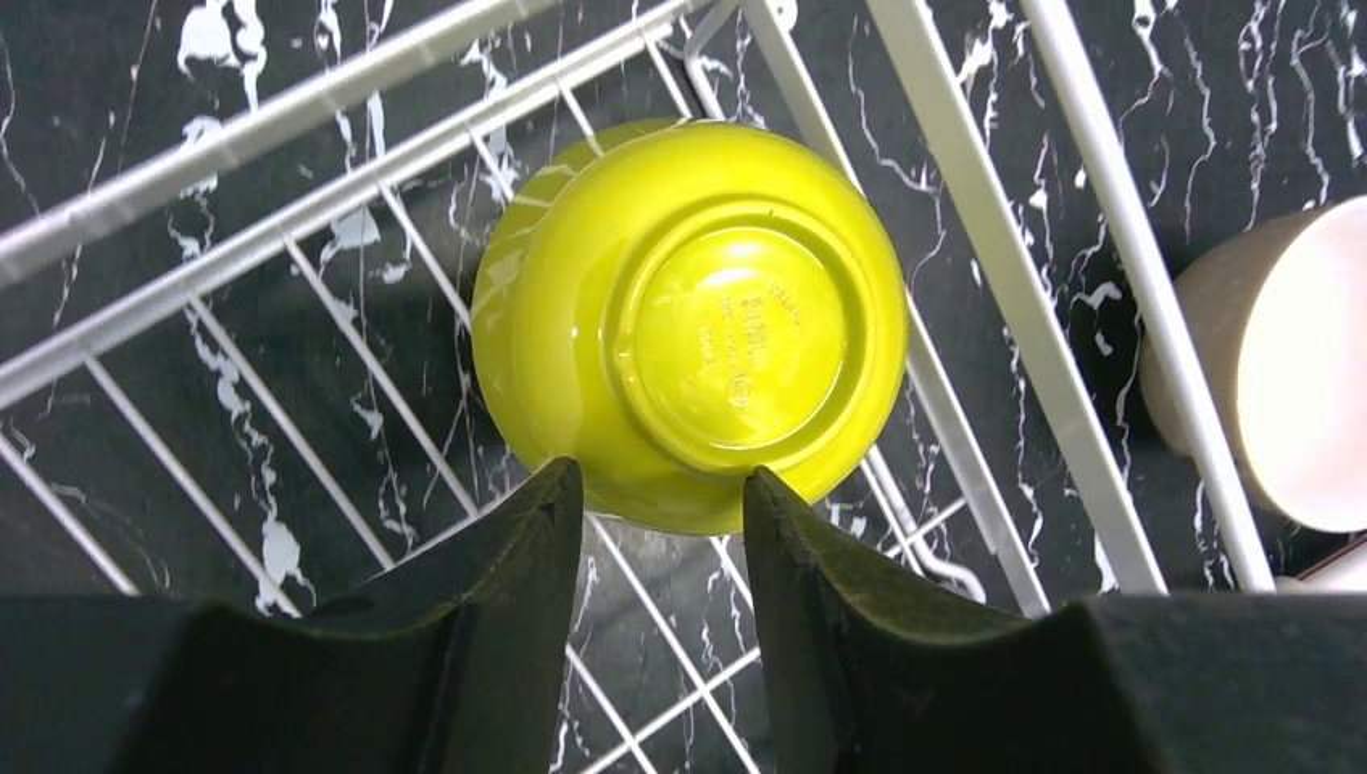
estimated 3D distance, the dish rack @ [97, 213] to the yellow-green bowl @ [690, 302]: 10.1 cm
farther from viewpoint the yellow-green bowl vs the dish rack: The yellow-green bowl
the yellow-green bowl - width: 10.1 cm
